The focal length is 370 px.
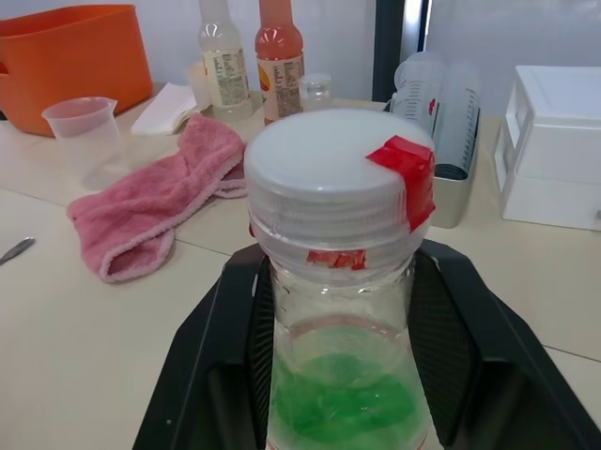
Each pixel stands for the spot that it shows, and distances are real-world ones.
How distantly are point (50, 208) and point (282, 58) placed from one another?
1.073 feet

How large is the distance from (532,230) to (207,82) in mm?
466

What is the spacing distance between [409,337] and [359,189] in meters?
0.047

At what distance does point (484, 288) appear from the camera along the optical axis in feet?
0.218

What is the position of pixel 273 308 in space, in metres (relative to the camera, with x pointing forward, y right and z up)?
(0.084, -0.007, -0.020)

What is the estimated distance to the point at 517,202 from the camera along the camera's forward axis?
13.01 inches

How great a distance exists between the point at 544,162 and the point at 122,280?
1.209ft

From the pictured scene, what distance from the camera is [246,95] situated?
581 mm

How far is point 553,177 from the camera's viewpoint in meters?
0.306

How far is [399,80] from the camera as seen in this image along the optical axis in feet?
1.446

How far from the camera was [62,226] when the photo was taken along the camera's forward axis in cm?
39.3

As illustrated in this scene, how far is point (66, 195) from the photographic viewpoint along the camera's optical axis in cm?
44.3

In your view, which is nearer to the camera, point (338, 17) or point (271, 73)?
point (271, 73)

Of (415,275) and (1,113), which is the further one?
(1,113)

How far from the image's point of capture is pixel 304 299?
0.078 m

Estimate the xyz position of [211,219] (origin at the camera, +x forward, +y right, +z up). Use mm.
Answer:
(382, -94, 1)

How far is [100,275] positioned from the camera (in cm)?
31.4

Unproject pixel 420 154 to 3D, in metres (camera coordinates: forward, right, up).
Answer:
(0.066, 0.021, 0.012)

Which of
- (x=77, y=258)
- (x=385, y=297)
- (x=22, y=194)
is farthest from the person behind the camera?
(x=22, y=194)

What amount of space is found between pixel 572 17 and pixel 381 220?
0.712 meters

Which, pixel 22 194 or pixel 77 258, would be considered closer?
pixel 77 258

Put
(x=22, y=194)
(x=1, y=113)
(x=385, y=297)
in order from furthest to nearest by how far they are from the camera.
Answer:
1. (x=1, y=113)
2. (x=22, y=194)
3. (x=385, y=297)
